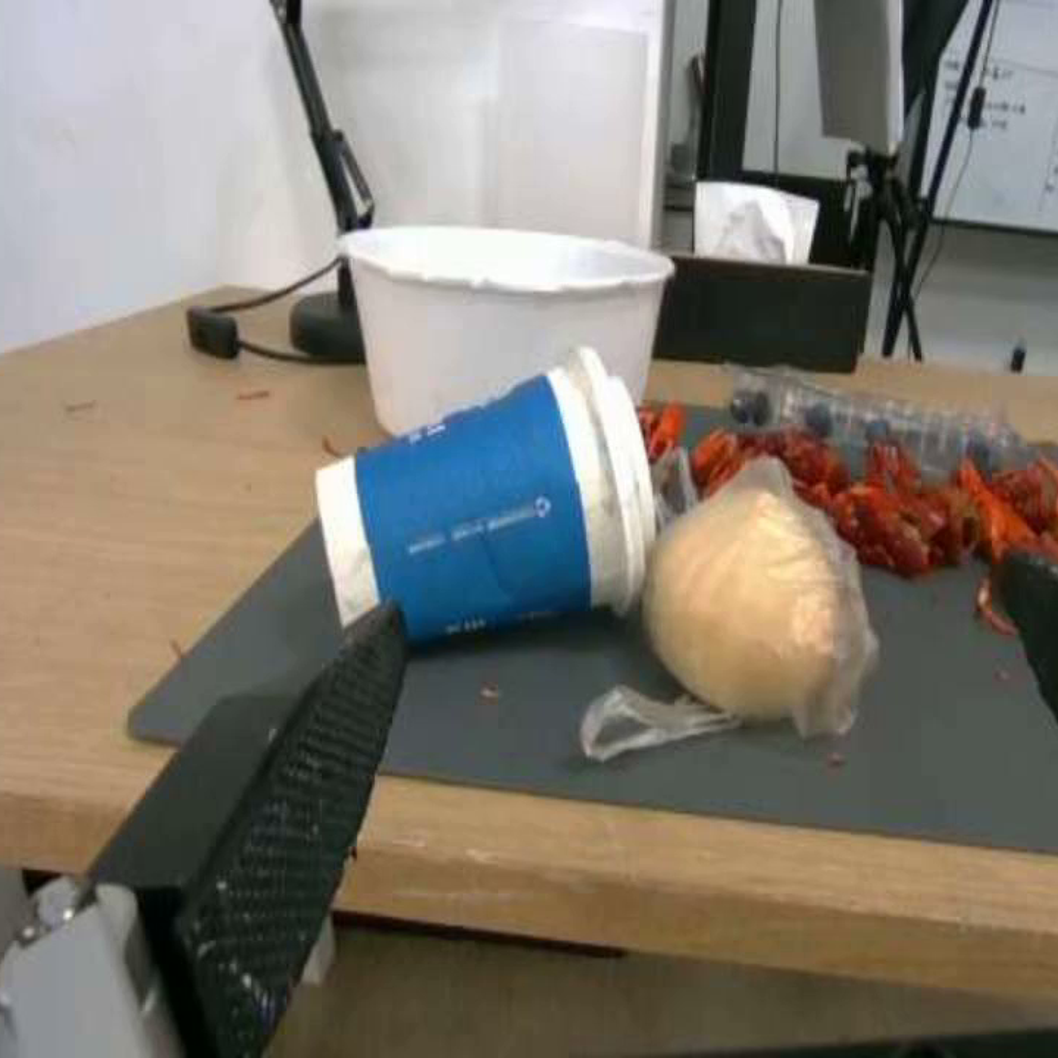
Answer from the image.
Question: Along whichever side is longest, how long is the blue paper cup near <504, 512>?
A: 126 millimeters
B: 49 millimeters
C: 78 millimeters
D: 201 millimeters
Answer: A

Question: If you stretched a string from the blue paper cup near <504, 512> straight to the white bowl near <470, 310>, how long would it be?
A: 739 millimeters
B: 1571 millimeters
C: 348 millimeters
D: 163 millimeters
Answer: D

